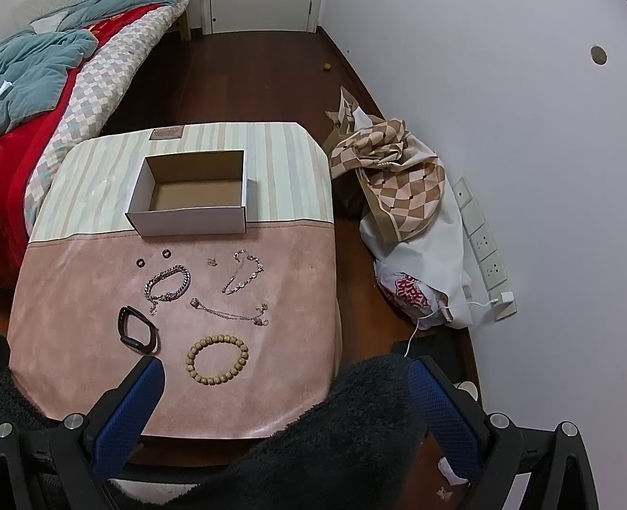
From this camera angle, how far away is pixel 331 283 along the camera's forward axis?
1.461 feet

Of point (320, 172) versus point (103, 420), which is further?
point (320, 172)

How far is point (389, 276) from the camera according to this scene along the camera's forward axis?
0.853 m

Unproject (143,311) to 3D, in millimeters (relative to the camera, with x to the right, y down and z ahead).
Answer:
(-247, 80, 367)

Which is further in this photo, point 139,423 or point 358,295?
point 358,295

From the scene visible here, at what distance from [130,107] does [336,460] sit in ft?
5.769

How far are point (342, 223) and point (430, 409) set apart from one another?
0.972 meters

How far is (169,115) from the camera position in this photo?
122.1 centimetres

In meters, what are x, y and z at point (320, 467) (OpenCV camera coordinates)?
(0.013, 0.223, 0.249)

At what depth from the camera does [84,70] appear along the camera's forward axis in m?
0.603

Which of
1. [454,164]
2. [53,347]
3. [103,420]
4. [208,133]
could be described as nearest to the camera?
[103,420]

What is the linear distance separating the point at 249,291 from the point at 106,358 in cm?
24.2

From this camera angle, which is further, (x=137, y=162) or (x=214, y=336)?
(x=137, y=162)

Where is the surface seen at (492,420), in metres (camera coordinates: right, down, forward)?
(0.054, 0.047, 0.063)

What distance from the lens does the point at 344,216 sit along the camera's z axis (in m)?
1.056

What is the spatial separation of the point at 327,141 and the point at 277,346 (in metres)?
0.861

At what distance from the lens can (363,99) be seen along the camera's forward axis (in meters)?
1.452

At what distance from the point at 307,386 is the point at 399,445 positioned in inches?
5.93

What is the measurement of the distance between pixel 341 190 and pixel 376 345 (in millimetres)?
514

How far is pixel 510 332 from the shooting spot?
0.659 metres

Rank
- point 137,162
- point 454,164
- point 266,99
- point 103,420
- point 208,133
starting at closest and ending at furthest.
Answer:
point 103,420 < point 137,162 < point 208,133 < point 454,164 < point 266,99

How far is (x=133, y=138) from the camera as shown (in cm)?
52.0

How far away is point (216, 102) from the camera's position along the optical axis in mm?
1309
